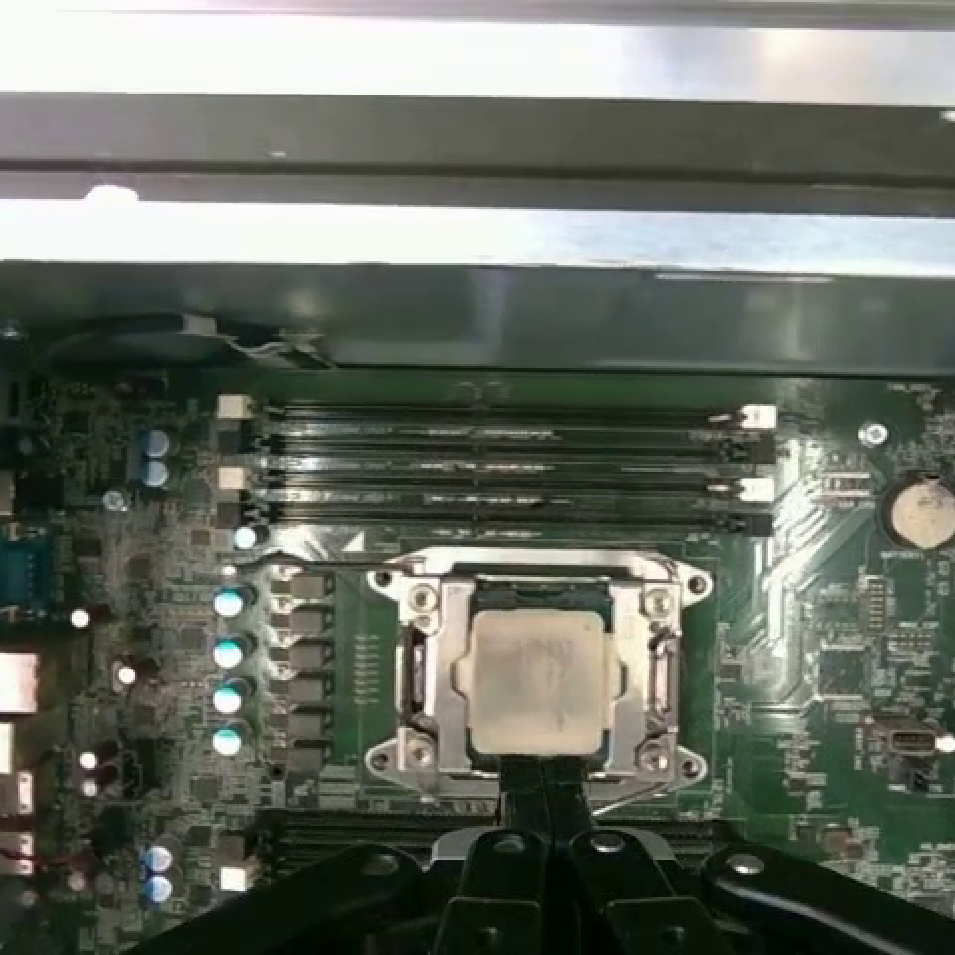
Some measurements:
breadth of the coin battery	2.4cm.
real distance the coin battery near (920, 512) to the cpu cover near (420, 679)	15.5cm.
